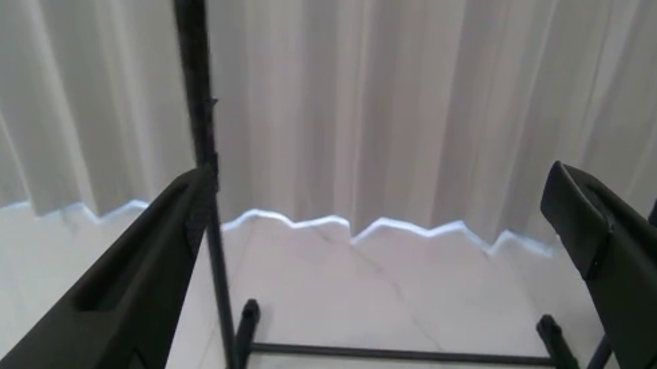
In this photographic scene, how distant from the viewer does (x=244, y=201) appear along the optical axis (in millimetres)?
1371

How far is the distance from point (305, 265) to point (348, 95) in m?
0.487

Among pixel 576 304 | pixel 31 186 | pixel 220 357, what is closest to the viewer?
pixel 220 357

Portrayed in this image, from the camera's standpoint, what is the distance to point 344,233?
1.345m

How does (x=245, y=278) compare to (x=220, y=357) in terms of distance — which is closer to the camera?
(x=220, y=357)

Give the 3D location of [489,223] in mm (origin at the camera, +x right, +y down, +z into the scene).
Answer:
(490, 120, 1294)

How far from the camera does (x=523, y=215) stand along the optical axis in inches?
50.90

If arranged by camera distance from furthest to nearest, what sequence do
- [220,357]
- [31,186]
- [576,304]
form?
[31,186] > [576,304] > [220,357]

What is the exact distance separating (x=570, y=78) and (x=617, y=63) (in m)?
0.106

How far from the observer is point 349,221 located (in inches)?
52.77

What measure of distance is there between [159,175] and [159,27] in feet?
1.457

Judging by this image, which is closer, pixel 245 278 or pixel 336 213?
pixel 245 278

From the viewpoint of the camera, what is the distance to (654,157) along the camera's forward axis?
116.1cm

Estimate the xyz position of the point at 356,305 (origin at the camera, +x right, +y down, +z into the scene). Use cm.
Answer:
(7.5, 31.2, 110.6)

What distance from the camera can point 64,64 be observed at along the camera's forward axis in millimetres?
1154

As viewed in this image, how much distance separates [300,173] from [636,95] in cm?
93.1

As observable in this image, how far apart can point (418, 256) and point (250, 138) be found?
60.2 cm

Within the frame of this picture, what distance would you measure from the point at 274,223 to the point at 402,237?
1.317 feet

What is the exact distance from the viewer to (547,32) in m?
1.016

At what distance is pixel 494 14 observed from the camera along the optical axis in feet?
3.426

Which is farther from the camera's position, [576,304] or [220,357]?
[576,304]

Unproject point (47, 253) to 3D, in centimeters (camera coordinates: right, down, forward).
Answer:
(-78.2, 19.3, 122.6)

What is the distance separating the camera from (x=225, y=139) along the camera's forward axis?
49.29 inches
